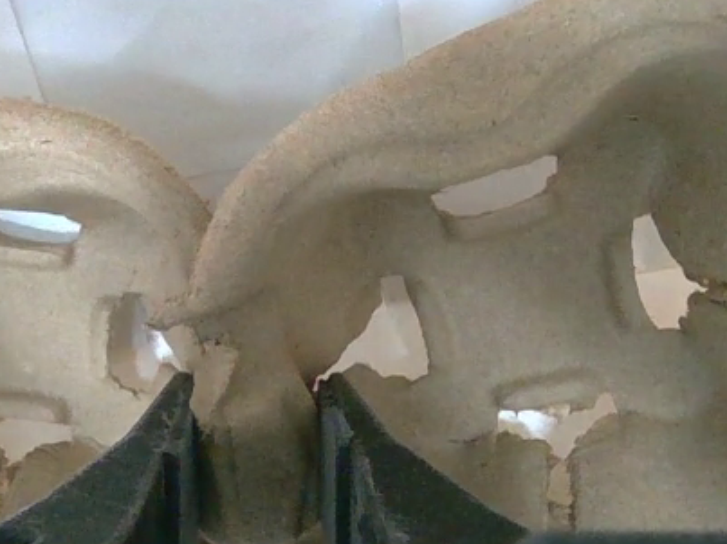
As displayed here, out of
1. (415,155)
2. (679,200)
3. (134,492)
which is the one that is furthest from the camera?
(679,200)

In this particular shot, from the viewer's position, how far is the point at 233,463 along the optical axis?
4.95 inches

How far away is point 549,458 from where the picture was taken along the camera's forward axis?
16.6cm

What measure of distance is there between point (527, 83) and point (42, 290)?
0.343 feet

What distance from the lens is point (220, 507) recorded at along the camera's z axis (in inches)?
5.03

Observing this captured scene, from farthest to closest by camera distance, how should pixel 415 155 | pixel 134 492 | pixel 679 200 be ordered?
pixel 679 200, pixel 415 155, pixel 134 492

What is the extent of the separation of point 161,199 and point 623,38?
68 mm

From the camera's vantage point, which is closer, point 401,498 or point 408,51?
point 401,498

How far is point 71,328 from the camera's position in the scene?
0.528 feet

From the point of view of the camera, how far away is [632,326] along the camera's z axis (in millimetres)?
162

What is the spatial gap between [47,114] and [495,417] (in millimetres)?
106

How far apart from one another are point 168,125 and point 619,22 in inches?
3.72

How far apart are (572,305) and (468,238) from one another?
0.084 feet

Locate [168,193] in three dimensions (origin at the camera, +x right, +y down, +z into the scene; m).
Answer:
(-0.030, -0.012, 0.118)

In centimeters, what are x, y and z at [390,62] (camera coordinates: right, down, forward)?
(0.5, -4.2, 16.2)

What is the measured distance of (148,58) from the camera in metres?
0.157

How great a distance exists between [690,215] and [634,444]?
4.7 centimetres

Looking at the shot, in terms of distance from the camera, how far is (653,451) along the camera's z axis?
159 mm

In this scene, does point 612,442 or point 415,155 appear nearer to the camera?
point 415,155

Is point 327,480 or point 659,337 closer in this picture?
point 327,480

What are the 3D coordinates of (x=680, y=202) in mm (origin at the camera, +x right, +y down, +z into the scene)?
(56, -12, 147)

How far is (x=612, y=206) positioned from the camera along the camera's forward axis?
15.3cm

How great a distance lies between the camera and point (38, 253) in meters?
0.153
